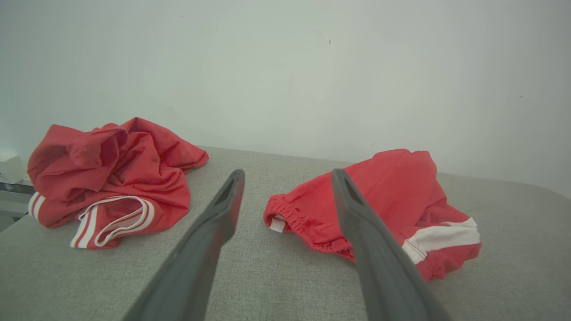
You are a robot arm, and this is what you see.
> How far away does the point at [120, 40] sit from the point where this was shot?
A) 0.826m B) 2.079m C) 1.311m D) 0.521m
D)
> Which one is deeper in the image, the point at [91, 155] or the point at [73, 227]?
A) the point at [91, 155] B) the point at [73, 227]
B)
> the camera and the point at [502, 42] more than 0.4m apart?
A) No B) Yes
B)
